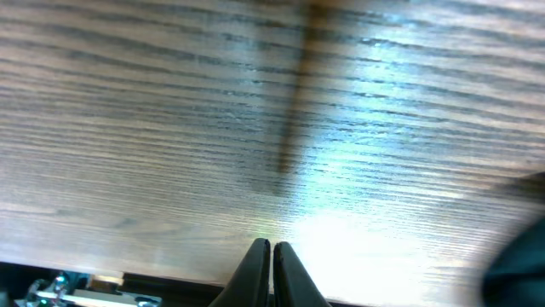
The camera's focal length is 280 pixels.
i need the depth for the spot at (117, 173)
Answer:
10.1 centimeters.
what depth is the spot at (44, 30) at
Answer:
5.3 centimeters.
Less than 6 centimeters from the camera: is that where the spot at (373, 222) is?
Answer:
No.
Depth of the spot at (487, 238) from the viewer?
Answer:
10.4 centimeters.
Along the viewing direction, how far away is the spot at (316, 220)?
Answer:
11.2 centimeters.
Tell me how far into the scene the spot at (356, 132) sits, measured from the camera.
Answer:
6.4 centimeters.
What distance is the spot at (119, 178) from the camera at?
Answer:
10.5 centimeters.
